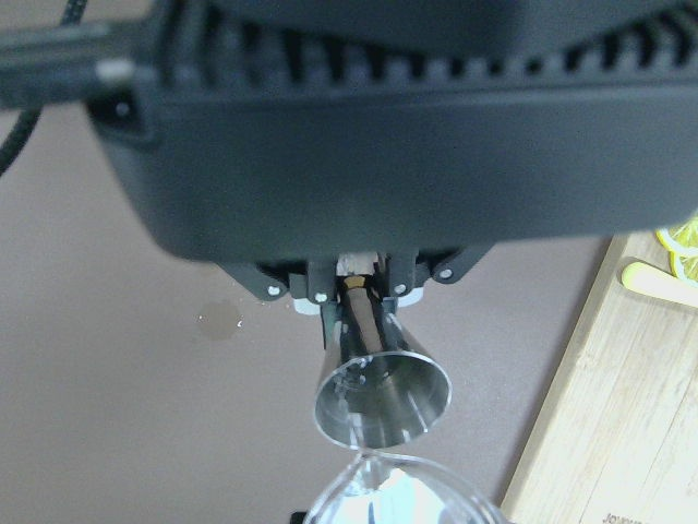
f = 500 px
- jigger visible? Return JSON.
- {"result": true}
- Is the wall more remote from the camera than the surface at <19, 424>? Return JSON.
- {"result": null}
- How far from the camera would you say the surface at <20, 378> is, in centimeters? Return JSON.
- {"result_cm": 34.2}
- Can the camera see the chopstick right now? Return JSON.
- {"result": false}
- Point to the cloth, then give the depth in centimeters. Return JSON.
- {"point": null, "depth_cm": null}
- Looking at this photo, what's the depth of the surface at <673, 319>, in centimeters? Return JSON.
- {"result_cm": 40.2}
